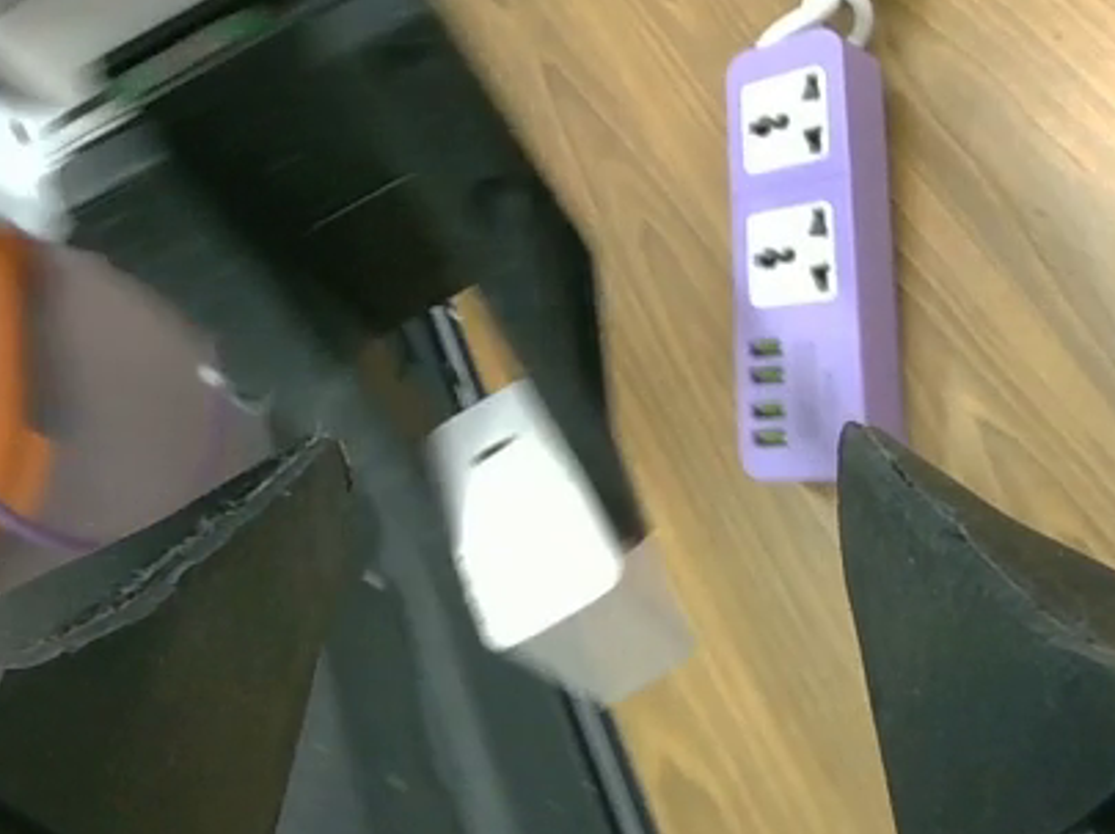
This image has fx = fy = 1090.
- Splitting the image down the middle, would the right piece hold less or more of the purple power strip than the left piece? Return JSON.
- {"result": "more"}
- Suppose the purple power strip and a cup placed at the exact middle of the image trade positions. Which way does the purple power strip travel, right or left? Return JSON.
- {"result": "left"}
